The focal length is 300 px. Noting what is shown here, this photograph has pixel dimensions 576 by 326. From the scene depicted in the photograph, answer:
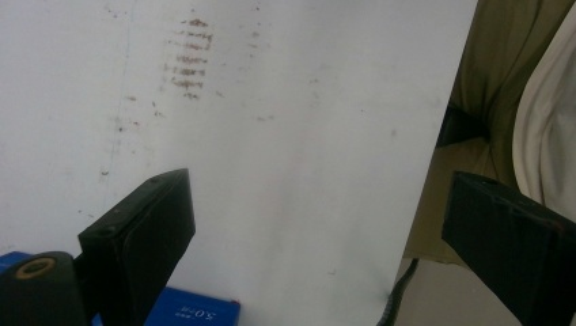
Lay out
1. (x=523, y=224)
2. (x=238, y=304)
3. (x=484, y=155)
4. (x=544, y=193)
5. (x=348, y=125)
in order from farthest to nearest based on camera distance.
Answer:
(x=484, y=155)
(x=544, y=193)
(x=238, y=304)
(x=348, y=125)
(x=523, y=224)

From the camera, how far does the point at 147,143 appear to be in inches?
11.31

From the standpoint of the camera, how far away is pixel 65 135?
29.0 cm

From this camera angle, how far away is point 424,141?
276 mm

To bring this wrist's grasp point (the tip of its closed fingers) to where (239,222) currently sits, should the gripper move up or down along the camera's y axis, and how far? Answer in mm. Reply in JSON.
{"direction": "down", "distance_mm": 51}

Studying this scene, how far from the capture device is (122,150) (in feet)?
0.950

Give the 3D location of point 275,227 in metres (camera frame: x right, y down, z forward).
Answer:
(-0.013, 0.063, 0.292)

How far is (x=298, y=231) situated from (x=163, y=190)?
223mm

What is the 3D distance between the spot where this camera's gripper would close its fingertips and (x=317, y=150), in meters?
0.169

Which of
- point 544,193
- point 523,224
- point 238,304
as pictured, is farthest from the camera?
point 544,193

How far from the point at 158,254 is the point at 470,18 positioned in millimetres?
310

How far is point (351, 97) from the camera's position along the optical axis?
0.273 m

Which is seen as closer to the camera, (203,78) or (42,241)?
(203,78)

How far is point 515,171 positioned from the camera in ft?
1.178

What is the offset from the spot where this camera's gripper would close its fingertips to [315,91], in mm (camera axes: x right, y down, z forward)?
(16, -74, 160)

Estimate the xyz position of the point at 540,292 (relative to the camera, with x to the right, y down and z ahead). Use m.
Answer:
(0.053, 0.027, 0.062)

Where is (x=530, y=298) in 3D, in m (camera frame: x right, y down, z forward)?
(0.052, 0.029, 0.063)

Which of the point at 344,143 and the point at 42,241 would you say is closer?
the point at 344,143

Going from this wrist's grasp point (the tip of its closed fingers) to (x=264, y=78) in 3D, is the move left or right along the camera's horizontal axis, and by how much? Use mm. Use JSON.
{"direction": "left", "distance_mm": 32}

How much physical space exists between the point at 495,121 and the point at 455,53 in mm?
201

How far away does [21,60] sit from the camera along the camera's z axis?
28.3 centimetres

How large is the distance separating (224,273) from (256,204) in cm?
8.0

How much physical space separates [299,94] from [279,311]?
220 millimetres

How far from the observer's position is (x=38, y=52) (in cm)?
28.1

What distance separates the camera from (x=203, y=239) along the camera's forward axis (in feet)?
0.972

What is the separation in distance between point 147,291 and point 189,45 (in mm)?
254

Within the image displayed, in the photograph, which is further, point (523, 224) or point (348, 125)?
point (348, 125)
